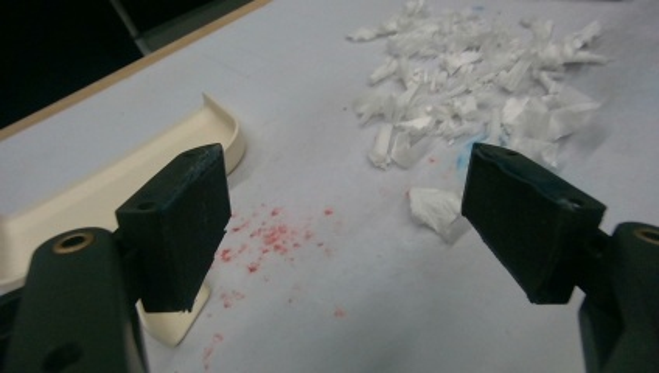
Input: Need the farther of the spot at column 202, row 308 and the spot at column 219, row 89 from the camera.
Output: The spot at column 219, row 89 is deeper.
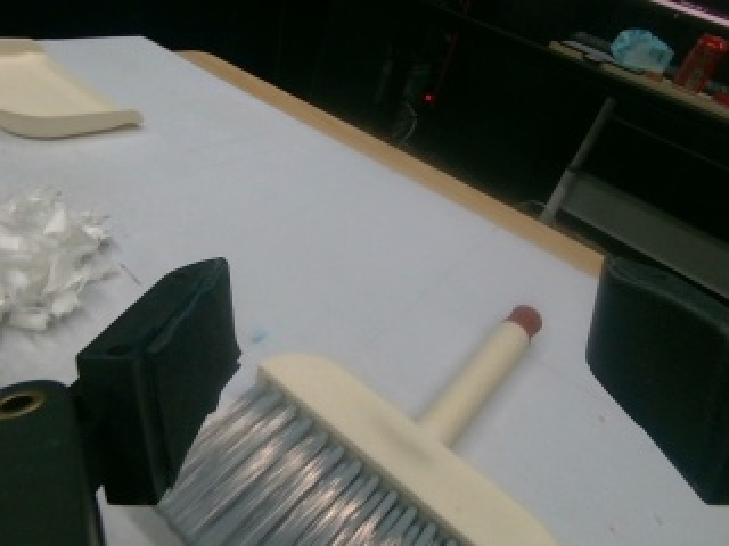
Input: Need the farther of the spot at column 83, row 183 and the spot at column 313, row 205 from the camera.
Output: The spot at column 313, row 205 is deeper.
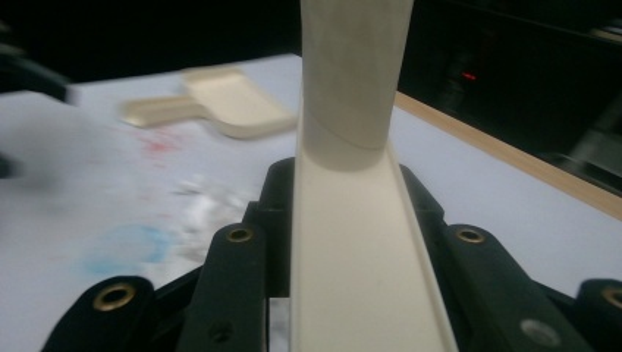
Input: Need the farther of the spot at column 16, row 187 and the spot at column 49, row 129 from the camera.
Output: The spot at column 49, row 129 is deeper.
